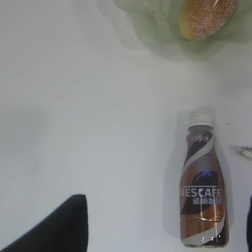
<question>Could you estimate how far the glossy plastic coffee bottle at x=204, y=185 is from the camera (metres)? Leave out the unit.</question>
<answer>0.373</answer>
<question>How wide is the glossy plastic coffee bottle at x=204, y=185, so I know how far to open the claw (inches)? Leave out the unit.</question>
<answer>2.1</answer>
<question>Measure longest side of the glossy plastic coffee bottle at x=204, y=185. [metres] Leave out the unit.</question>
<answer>0.146</answer>
